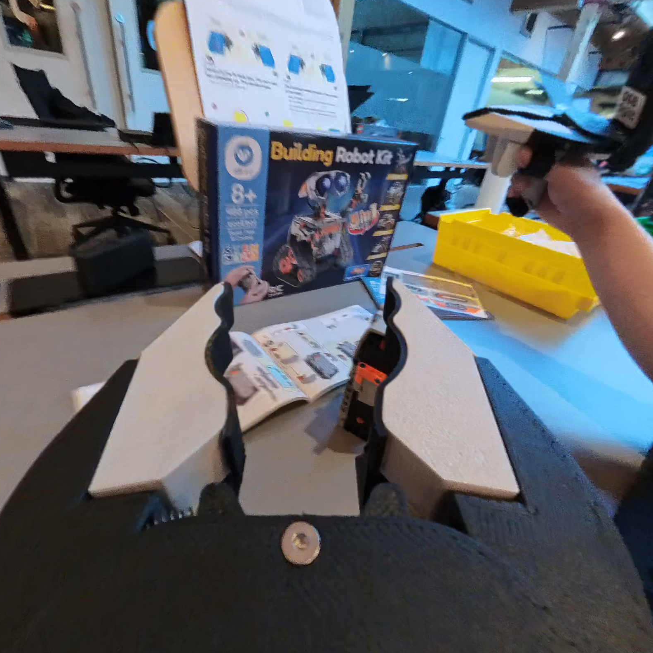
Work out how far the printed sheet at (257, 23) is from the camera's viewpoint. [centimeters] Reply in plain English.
The scene depth at the printed sheet at (257, 23) is 43.9 centimeters.
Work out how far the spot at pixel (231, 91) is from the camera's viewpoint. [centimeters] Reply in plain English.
The scene depth at the spot at pixel (231, 91) is 42.9 centimeters.
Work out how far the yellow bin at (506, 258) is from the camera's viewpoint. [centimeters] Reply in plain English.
The scene depth at the yellow bin at (506, 258) is 60.4 centimeters.
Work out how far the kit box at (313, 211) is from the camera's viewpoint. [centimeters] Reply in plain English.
The scene depth at the kit box at (313, 211) is 44.8 centimeters.
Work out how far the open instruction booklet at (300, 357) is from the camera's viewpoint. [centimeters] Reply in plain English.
The scene depth at the open instruction booklet at (300, 357) is 37.4 centimeters.
